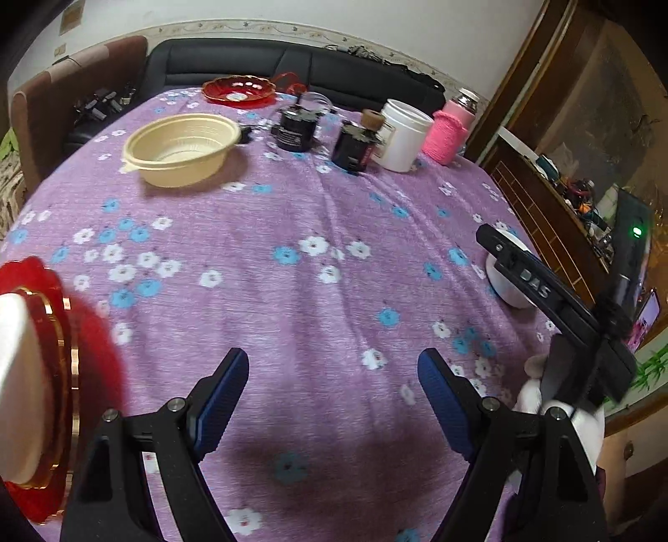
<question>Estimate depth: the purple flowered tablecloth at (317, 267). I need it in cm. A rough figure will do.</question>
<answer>Around 23 cm</answer>
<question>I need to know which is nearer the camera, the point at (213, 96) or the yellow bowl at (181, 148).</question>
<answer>The yellow bowl at (181, 148)</answer>
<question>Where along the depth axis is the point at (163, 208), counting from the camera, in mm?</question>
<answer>Around 215 mm</answer>
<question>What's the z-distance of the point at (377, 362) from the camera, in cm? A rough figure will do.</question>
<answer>Around 19 cm</answer>
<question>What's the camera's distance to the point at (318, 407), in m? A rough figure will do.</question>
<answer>Around 0.16 m</answer>
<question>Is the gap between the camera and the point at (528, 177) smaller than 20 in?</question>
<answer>No</answer>
